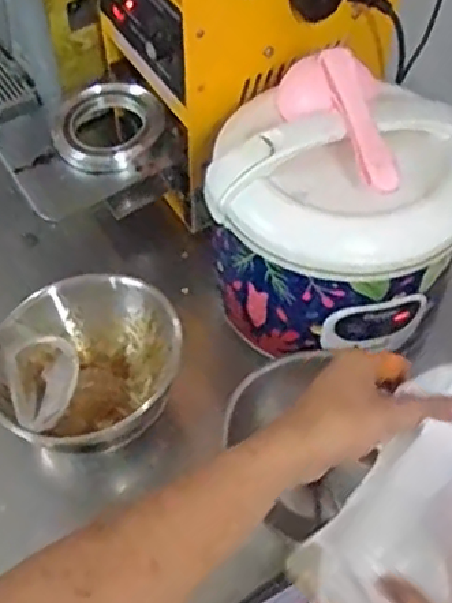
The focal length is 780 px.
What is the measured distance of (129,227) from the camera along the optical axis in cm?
102.6

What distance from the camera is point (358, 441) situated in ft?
1.796

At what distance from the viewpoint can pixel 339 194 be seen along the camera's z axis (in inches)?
28.26

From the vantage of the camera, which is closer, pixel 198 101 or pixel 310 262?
pixel 310 262

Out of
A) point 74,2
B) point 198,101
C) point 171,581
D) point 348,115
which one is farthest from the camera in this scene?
point 74,2

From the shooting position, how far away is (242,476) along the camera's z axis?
1.684 feet

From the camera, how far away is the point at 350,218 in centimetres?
71.6

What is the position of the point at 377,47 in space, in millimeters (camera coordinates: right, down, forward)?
(164, -278, 854)

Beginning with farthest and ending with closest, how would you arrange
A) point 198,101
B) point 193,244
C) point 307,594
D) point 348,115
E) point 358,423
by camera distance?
point 193,244
point 198,101
point 348,115
point 307,594
point 358,423

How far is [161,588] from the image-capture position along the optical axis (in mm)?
472

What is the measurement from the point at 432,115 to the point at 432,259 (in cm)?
15.5

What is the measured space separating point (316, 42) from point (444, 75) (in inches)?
16.73

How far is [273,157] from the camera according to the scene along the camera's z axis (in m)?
0.707

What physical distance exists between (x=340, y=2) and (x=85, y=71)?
0.371 meters

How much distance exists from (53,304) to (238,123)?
0.875 ft

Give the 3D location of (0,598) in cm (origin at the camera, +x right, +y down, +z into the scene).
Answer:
(-12.9, 16.9, 43.9)

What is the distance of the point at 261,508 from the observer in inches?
20.27

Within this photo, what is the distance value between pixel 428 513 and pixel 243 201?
0.305m

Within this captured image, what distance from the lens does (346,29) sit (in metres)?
0.816

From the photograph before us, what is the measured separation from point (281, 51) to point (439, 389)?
0.400 meters

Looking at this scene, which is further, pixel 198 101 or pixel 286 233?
pixel 198 101

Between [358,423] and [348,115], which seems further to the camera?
[348,115]

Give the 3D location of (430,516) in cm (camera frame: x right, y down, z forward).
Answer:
(14.3, 15.1, 57.1)
